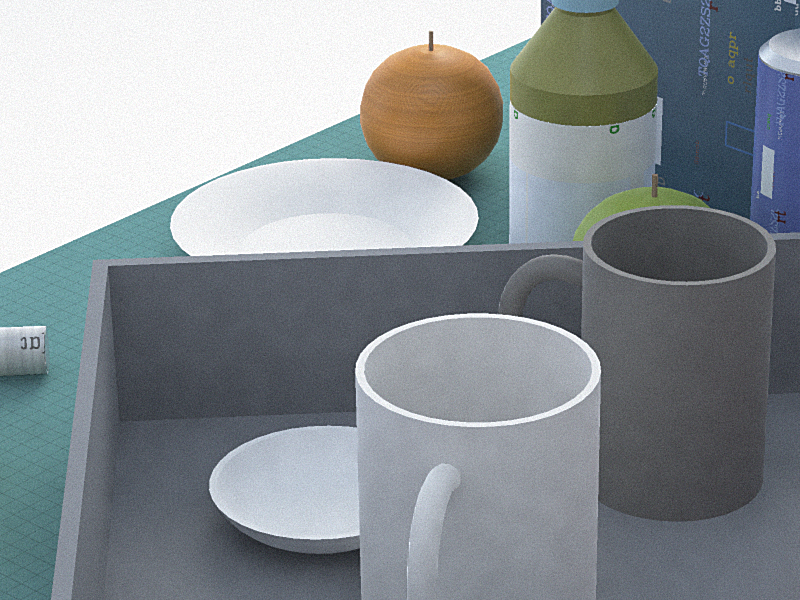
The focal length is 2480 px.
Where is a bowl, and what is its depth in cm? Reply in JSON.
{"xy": [293, 489], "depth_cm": 97.9}
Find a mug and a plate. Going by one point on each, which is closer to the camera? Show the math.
Mug: at (673, 354), depth ≈ 92.9 cm
Plate: at (323, 209), depth ≈ 122.9 cm
Compare the depths: 92.9 < 122.9
Closer: mug
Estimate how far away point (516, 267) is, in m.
1.019
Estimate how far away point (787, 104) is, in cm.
104.6
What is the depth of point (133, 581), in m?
0.927
